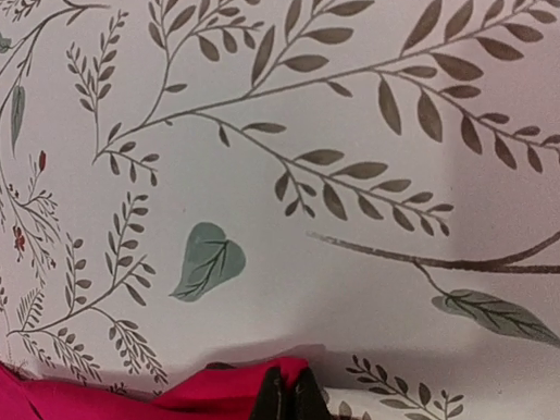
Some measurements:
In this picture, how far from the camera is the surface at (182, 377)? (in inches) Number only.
4.8

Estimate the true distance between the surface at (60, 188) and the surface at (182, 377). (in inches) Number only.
3.4

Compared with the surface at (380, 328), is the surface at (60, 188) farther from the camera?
yes

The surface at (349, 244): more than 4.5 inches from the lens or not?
no

